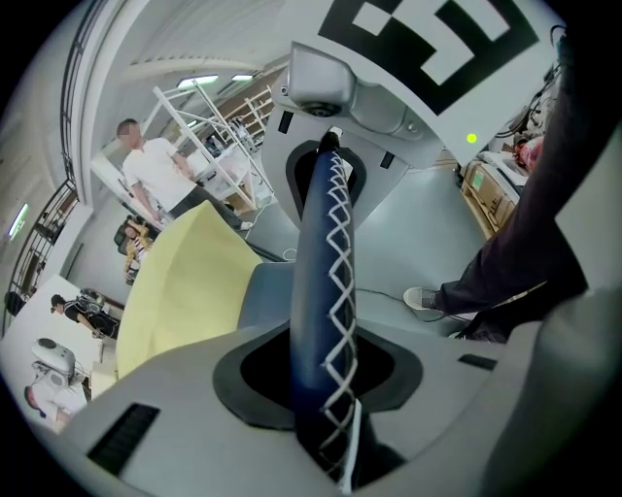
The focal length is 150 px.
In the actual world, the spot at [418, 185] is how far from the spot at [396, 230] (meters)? Roughly 0.555 metres.
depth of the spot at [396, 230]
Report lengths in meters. Roughly 0.930 metres.
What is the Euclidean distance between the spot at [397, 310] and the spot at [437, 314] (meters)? Roughly 0.221 metres.
